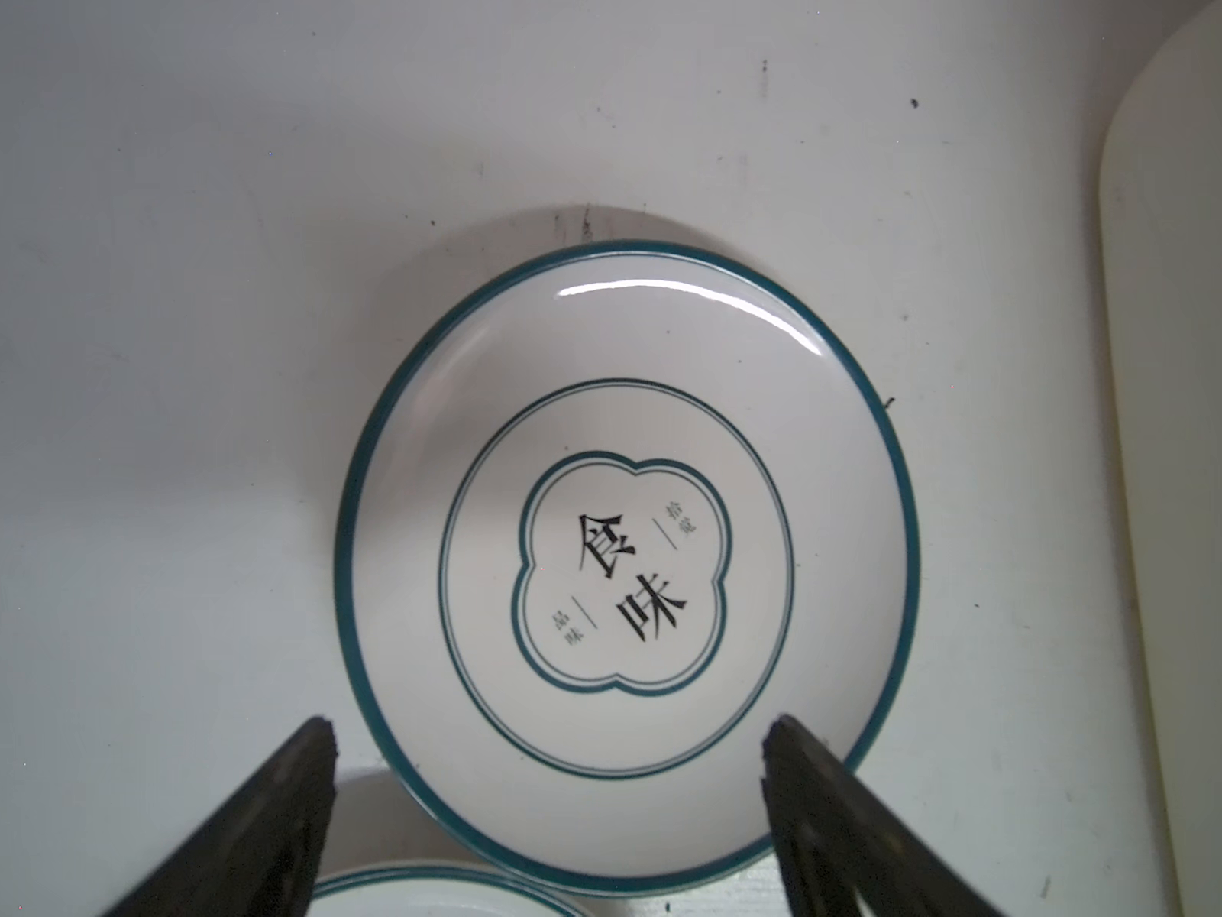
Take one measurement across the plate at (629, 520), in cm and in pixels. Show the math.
Physical size ≈ 18.2 cm
Edges: (404, 782), (845, 348)
Apparent size = sqrt((845 - 404)^2 + (782 - 348)^2) = 619 px
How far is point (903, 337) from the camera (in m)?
0.19
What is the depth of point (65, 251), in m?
0.15
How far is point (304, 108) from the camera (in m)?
0.16
